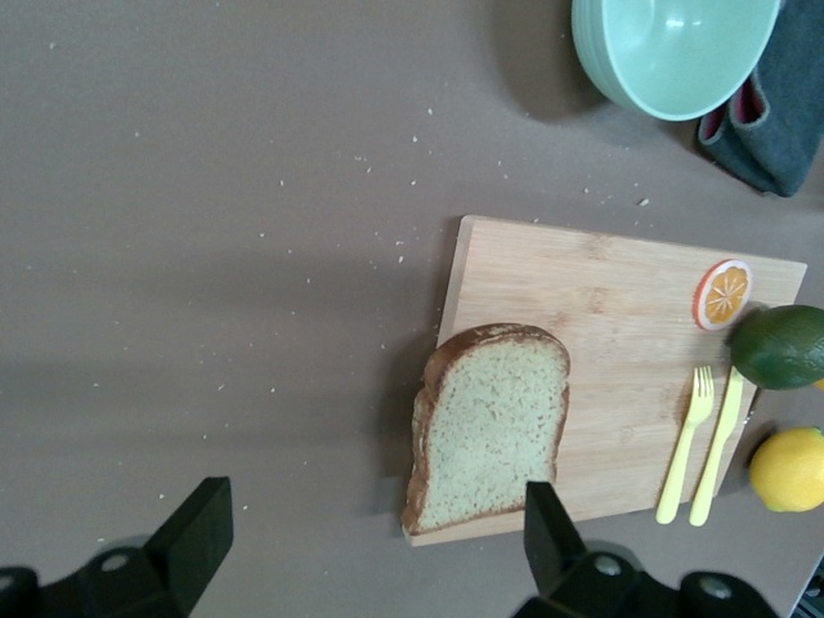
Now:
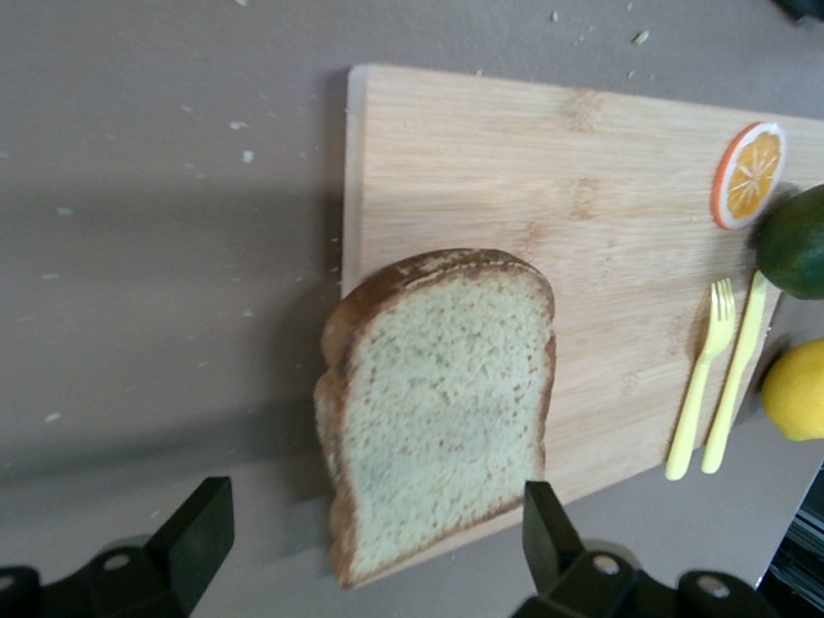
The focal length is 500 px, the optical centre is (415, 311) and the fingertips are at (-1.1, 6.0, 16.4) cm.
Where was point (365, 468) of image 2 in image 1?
[439, 452]
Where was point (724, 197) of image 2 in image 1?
[702, 307]
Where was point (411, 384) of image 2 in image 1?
[474, 402]
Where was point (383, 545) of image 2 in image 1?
[440, 510]
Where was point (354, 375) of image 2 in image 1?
[443, 390]
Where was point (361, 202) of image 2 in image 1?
[459, 291]
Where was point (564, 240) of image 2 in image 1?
[581, 325]
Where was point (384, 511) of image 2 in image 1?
[445, 485]
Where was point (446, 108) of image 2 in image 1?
[514, 243]
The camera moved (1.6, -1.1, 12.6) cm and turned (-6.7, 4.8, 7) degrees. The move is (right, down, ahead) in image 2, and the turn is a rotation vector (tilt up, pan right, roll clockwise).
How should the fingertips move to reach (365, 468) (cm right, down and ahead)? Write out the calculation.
In image 1: (439, 452)
Lens distortion: small
With the camera's turn undone = (439, 452) rotated by (6.7, -4.8, -7) degrees = (410, 389)
Parallax in y = 389 − 468 = -79 px
Pixels from centre = 389 − 311 = 78 px
Depth = (focal length × move down − pixels from centre × move ahead) ÷ parallax = (500 × (-1.1) − 78 × 12.6) ÷ (-79) = (-550 − 982.8) ÷ (-79) = -1532.8 ÷ (-79) = 19.4 cm
Right of the camera = (x − centre x) × depth ÷ focal length = (365 − 415) × 19.4 ÷ 500 = -1.9 cm
Down from the camera = (y − centre y) × depth ÷ focal length = (468 − 311) × 19.4 ÷ 500 = 6.1 cm
Offset = (right, down, depth) − fingertips = (-1.9, 6.1, 19.4) − (-1.1, 6.0, 16.4) = (-0.8, 0.1, 3.0) cm
Between the fingers? no
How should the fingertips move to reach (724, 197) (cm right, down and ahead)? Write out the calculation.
In image 1: (702, 307)
Lens distortion: small
With the camera's turn undone = (702, 307) rotated by (6.7, -4.8, -7) degrees = (646, 218)
Parallax in x = 646 − 724 = -78 px
Pixels from centre = 646 − 415 = 231 px
Depth = (focal length × move right − pixels from centre × move ahead) ÷ parallax = (500 × 1.6 − 231 × 12.6) ÷ (-78) = (800 − 2910.6) ÷ (-78) = -2110.6 ÷ (-78) = 27.1 cm
Right of the camera ≈ 16.9 cm
Down from the camera ≈ -6.2 cm
Offset = (right, down, depth) − fingertips = (16.9, -6.2, 27.1) − (-1.1, 6.0, 16.4) = (18.0, -12.2, 10.7) cm
Between the fingers? no
